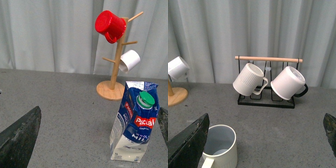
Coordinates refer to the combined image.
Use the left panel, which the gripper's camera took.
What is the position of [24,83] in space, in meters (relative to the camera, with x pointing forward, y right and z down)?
(0.628, -0.266, -0.004)

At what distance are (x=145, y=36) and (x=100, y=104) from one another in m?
0.35

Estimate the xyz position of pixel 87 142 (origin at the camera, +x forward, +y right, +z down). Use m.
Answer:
(0.392, 0.009, 0.165)

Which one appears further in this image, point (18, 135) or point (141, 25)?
point (141, 25)

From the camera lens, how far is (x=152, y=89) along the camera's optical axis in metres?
0.28

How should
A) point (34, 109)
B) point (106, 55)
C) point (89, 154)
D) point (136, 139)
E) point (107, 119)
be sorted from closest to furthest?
point (34, 109)
point (136, 139)
point (89, 154)
point (107, 119)
point (106, 55)

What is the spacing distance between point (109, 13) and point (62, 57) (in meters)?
0.35

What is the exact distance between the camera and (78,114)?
1.581 feet

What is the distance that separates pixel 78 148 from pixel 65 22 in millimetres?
496

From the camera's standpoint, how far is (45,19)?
1.942 ft

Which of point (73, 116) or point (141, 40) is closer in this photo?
point (73, 116)

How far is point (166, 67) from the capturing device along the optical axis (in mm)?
688

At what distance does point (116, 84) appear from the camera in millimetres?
631

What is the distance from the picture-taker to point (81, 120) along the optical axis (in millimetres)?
460

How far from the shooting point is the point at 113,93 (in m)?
0.57

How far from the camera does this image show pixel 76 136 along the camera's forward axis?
408 mm

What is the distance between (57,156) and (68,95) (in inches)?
9.90
